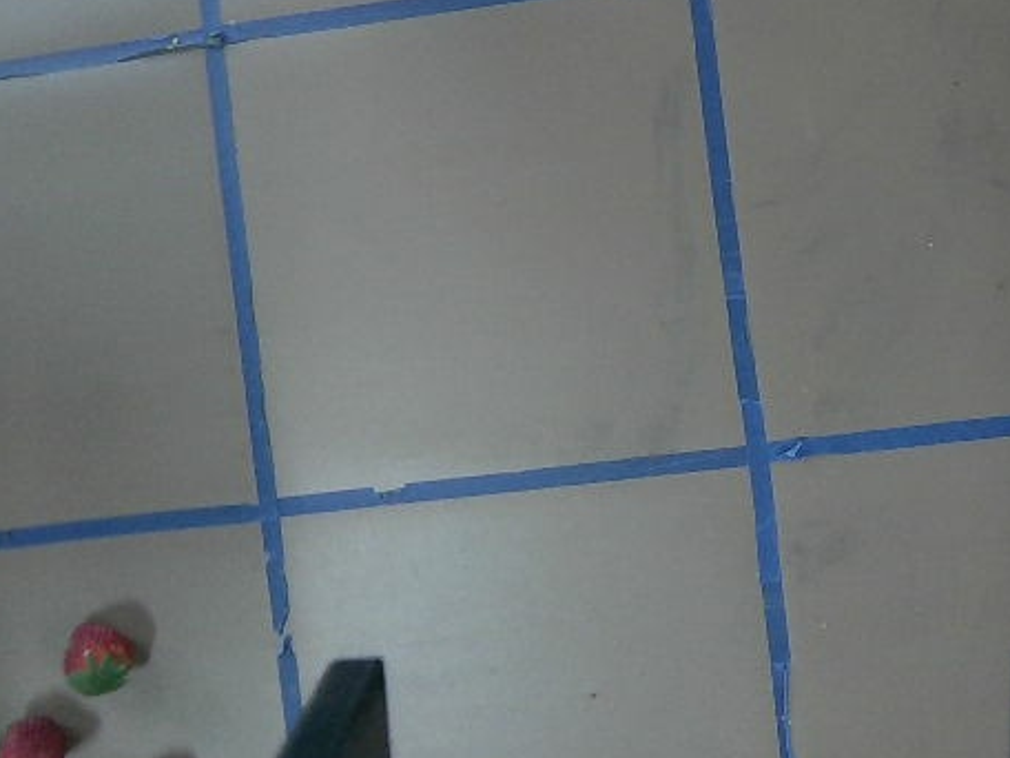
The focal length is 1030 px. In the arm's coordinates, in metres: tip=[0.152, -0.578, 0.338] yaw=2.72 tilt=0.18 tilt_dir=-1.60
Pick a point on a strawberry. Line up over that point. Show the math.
Strawberry: at (98, 659)
Going straight down, the gripper lands at: (699, 465)
Gap right in the picture ≈ -0.294 m
Gap up in the picture ≈ -0.089 m
Picture right, in the arm's axes = (cos(yaw), sin(yaw)) = (cos(2.72), sin(2.72)) = (-0.912, 0.409)
Picture up, in the arm's axes = (-sin(yaw), cos(yaw)) = (-0.409, -0.912)
Move = gap right × picture right + gap up × picture up = -0.294 × (-0.912, 0.409) + (-0.089) × (-0.409, -0.912) = (0.305, -0.039) m
Goal = tip + move = (0.152, -0.578) + (0.305, -0.039) = (0.457, -0.617) m
Distance to move = √(0.305² + (-0.039)²) = 0.307 m
Lined up before moving (within 0.02 m)? 0.307 ≥ 0.02, so no
